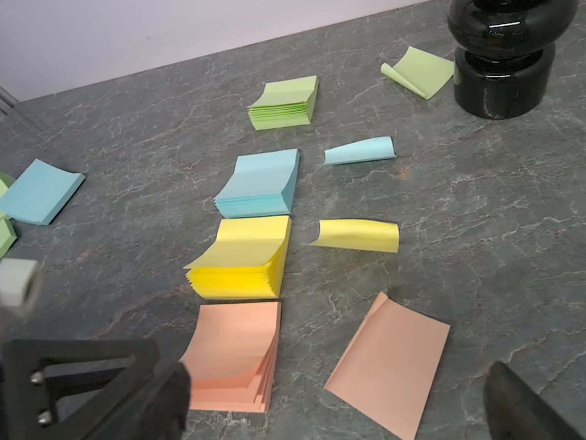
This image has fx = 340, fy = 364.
What does the loose salmon page measure across? Roughly is fine. Tell me briefly.
Answer: Just about 0.06 meters.
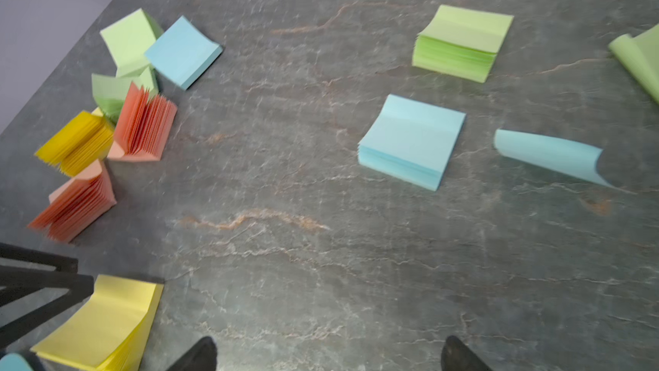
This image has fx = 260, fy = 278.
What does the loose curled blue page measure across? Roughly is fine. Tell me briefly.
Answer: Just about 0.03 meters.
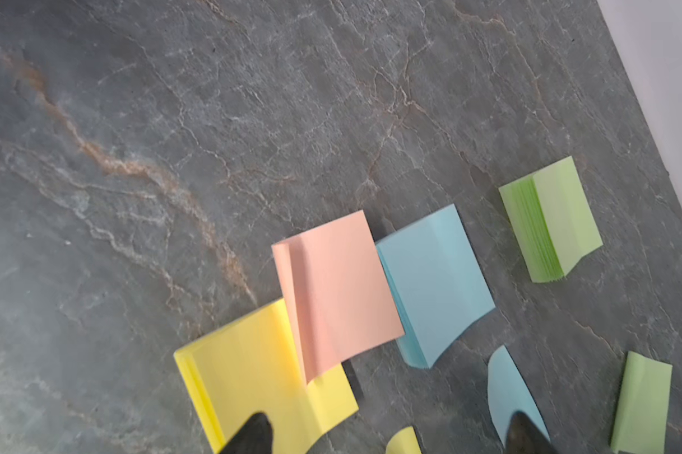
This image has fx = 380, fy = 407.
What does the salmon sheet measure across? Roughly is fine. Tell me briefly.
Answer: Just about 0.06 meters.
